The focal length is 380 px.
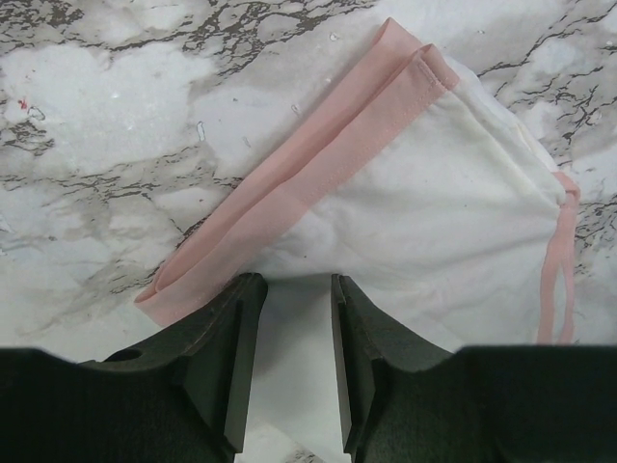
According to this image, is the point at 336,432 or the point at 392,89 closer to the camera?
the point at 392,89

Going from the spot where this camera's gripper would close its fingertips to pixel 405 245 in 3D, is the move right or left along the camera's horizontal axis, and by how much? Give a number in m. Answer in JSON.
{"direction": "right", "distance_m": 0.047}

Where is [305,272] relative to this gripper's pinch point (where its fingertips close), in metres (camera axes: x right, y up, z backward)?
(0.004, 0.004, -0.006)

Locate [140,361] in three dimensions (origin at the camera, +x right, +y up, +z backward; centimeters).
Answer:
(-3.0, -2.2, -6.7)

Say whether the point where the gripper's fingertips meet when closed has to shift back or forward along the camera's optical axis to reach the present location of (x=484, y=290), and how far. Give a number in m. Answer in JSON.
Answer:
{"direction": "forward", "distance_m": 0.029}

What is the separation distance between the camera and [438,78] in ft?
0.484

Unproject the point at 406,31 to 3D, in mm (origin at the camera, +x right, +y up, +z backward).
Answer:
(35, 77, -140)

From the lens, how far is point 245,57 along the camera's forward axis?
0.434 ft

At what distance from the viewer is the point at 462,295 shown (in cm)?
17.6

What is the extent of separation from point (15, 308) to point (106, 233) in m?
0.043

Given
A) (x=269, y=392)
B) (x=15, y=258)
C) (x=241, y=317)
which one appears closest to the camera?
(x=241, y=317)

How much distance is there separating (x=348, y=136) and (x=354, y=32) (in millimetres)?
37

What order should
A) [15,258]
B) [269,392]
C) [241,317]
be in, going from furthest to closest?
[269,392]
[15,258]
[241,317]

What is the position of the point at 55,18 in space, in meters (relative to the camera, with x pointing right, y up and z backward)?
(-0.081, 0.068, -0.118)

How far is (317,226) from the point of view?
0.495 feet

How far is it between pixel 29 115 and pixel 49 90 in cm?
1.1

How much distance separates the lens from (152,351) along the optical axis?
7.4 centimetres

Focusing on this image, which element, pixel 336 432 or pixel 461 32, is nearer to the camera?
pixel 461 32

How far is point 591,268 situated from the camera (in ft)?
0.628

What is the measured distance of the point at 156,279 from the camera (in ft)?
0.476

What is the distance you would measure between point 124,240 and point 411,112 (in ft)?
0.393

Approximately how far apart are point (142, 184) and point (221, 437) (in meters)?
0.090

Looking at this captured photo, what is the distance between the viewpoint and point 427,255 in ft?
0.541

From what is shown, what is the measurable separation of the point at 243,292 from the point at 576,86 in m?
0.167

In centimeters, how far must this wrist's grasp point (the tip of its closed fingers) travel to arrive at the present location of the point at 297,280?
0.7

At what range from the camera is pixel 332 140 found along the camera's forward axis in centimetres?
14.6
